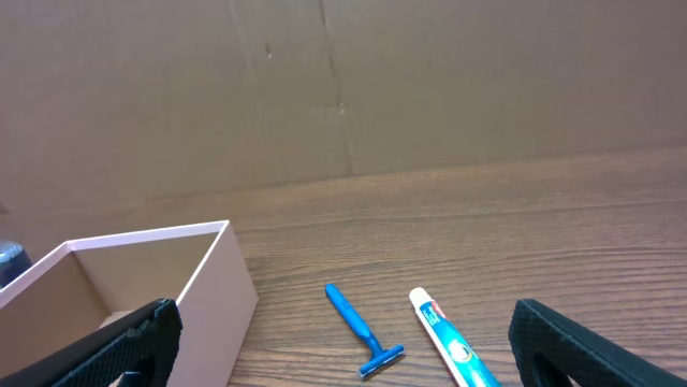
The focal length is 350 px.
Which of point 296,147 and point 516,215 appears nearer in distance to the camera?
point 516,215

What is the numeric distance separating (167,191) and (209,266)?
1.634ft

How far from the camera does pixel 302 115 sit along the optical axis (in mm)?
604

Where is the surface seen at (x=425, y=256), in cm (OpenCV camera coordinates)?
(9.9, 7.5, 40.4)

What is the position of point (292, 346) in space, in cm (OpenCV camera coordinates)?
(-4.4, 14.3, 32.0)

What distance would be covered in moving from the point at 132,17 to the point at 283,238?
44.0 centimetres

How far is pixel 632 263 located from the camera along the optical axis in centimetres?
33.7

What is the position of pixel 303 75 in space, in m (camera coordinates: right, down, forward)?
(-0.061, -0.191, 0.573)

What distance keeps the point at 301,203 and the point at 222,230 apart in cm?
26.3

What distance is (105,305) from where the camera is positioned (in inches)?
15.72

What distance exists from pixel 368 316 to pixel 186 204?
1.530 ft

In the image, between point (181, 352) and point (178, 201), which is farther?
point (178, 201)

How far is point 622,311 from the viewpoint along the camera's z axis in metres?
0.29

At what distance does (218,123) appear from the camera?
0.63 metres

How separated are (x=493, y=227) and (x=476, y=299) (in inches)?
5.08

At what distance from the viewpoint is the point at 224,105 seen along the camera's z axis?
2.011 ft

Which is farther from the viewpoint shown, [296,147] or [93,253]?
[296,147]

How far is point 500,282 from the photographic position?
347 millimetres

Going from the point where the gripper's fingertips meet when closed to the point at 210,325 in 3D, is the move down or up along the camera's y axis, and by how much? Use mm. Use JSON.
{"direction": "down", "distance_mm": 72}

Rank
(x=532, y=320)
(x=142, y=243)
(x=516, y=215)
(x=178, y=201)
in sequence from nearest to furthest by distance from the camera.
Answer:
1. (x=532, y=320)
2. (x=142, y=243)
3. (x=516, y=215)
4. (x=178, y=201)

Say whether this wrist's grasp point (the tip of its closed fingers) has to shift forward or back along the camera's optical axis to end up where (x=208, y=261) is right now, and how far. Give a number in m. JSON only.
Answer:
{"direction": "forward", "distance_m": 0.191}

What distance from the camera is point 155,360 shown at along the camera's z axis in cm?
8.6

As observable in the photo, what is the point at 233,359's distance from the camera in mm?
314

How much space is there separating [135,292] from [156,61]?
1.314 ft

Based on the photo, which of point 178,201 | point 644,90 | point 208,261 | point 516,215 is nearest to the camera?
point 208,261

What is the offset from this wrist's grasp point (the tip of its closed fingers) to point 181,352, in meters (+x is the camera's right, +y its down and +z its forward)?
(-0.108, 0.075, 0.142)

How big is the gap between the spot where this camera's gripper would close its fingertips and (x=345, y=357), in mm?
232
